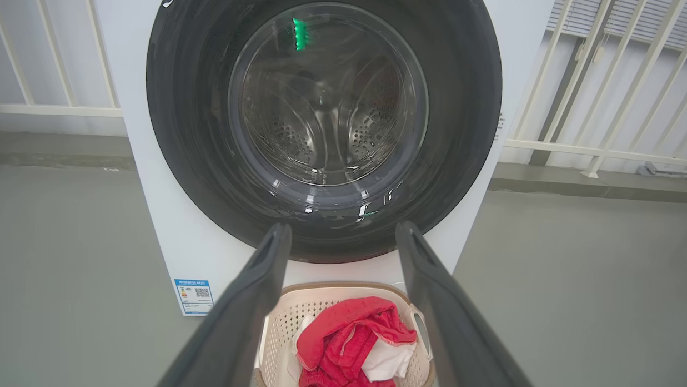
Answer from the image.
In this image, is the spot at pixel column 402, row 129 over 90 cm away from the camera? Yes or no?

no

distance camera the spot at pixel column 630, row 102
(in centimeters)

125.8 cm

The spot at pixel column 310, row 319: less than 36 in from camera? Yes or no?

yes

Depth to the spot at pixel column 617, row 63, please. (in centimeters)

119.3 cm

